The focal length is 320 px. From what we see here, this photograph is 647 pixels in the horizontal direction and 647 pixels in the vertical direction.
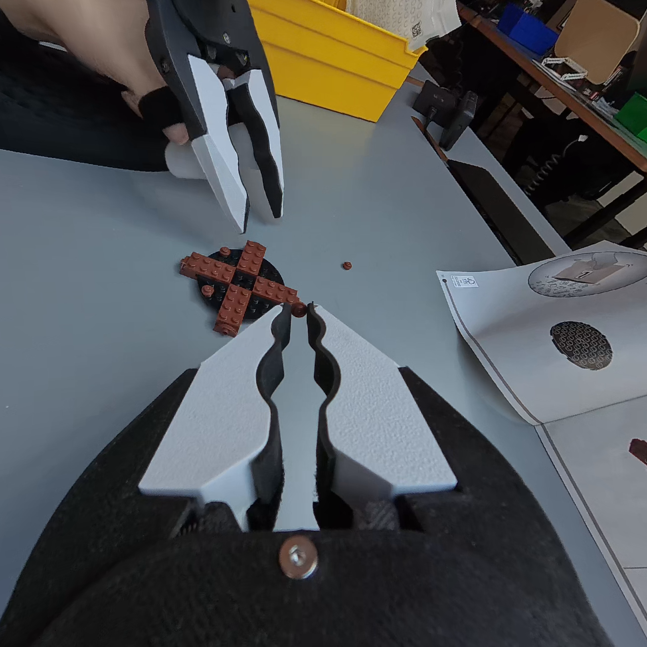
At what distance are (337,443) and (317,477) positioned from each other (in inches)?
4.93

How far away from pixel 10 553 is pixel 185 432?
0.408ft

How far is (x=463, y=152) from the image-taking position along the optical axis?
1.953 feet

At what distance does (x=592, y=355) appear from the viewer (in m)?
0.24

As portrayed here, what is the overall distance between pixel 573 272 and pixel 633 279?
50 mm

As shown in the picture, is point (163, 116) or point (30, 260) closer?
point (30, 260)

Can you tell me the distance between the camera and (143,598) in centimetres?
4.3

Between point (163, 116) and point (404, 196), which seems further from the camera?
point (404, 196)

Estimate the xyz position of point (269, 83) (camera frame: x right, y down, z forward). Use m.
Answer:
(-0.043, -0.184, 0.251)

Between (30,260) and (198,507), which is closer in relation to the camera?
(198,507)

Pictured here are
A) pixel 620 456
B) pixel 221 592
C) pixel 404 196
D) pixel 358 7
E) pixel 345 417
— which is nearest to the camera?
pixel 221 592

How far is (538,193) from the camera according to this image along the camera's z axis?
5.765 feet

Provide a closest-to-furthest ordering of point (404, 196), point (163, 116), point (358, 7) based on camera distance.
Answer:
point (163, 116)
point (404, 196)
point (358, 7)

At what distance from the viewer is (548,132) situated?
165.4cm

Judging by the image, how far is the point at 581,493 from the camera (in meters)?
0.26

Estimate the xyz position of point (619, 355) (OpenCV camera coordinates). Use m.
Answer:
(0.205, 0.023, 0.238)

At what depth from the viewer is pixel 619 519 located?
9.37 inches

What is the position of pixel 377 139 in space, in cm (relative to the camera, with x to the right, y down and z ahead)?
(7.6, -26.5, 48.0)

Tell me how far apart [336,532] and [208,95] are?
237mm

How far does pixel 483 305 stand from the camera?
0.33 meters

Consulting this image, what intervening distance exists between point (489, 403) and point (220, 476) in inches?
10.59

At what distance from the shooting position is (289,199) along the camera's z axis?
31.9 centimetres

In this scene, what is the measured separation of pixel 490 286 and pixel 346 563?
0.35 metres
